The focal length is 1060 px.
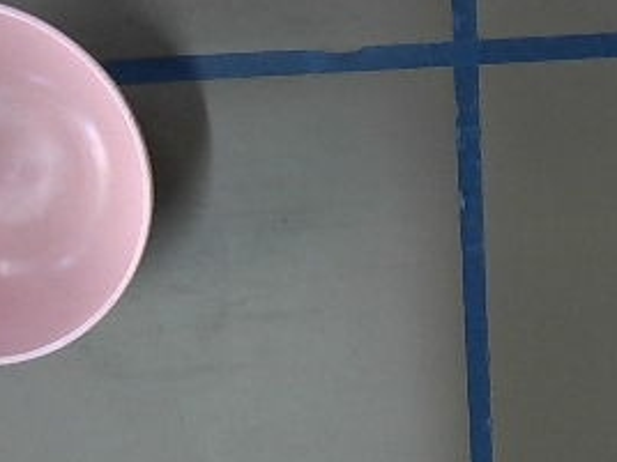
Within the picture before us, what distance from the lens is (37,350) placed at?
0.413 meters

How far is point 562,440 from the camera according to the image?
459 millimetres

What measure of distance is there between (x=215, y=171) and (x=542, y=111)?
0.450ft

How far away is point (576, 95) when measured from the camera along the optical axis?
0.431m

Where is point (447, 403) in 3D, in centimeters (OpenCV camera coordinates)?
(6.1, 7.6, 46.0)

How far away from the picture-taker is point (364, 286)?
0.454 meters

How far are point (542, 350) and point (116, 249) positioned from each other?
7.19 inches

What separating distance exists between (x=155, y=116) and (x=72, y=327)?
3.72 inches

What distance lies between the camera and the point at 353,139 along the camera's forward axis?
443 millimetres

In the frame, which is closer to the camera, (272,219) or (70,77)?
(70,77)

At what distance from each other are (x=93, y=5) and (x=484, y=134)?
6.49 inches

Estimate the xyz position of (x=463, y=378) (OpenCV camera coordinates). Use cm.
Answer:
(6.8, 6.4, 45.8)

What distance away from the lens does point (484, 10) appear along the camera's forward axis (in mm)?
429

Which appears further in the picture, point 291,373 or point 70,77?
point 291,373

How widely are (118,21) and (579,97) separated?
7.40 inches

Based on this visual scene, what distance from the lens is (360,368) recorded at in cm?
46.1

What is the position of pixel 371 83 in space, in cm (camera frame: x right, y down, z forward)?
(2.6, -6.0, 43.8)

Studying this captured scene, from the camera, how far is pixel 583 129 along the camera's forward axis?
0.434 meters

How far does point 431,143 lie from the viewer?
44.1 centimetres

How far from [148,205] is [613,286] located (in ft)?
0.643
